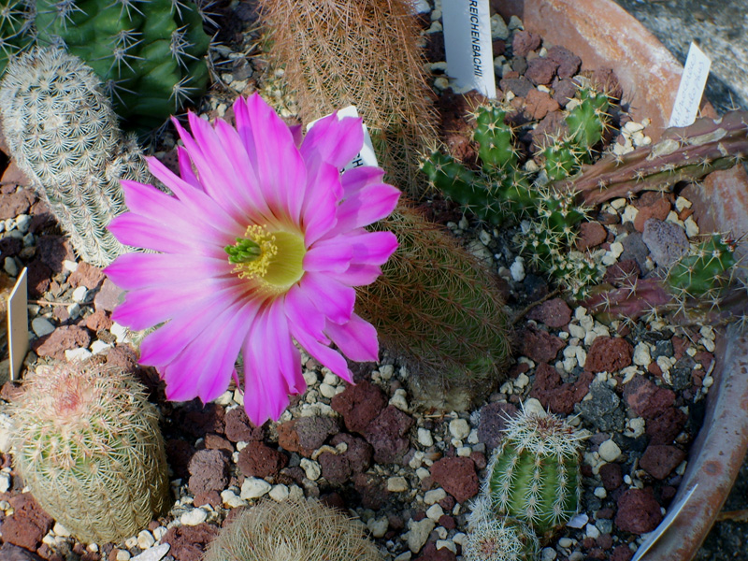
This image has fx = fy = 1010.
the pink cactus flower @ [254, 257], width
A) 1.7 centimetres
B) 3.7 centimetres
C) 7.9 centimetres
C)
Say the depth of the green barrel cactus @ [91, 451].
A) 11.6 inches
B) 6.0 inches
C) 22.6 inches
A)
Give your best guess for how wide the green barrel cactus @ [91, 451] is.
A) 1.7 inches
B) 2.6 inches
A)
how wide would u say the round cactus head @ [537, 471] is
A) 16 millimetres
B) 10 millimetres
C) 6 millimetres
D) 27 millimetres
D)
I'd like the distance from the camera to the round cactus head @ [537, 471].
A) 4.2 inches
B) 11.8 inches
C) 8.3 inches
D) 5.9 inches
B)
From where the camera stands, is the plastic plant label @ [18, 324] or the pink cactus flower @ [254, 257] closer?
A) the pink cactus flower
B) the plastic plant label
A)
